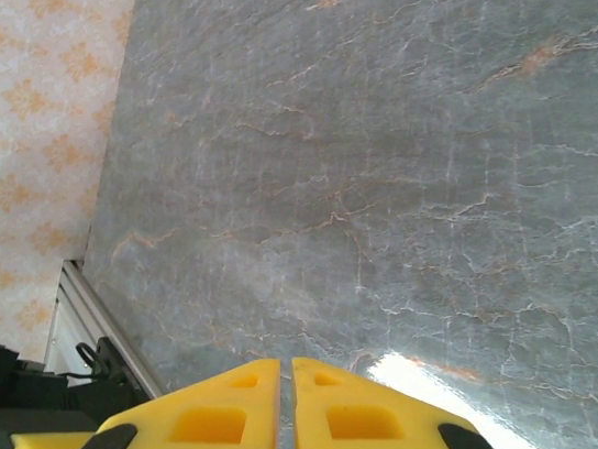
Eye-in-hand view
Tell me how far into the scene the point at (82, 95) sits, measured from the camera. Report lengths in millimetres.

I'd estimate 644 millimetres.

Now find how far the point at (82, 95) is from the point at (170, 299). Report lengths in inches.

It comes to 15.3 inches.

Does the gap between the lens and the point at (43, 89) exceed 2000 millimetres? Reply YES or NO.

NO

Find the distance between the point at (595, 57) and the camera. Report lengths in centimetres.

Estimated at 20.0 centimetres.

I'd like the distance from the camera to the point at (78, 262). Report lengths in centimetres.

Somewhere near 72.3 centimetres.

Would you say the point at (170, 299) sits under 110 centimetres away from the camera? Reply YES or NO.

YES

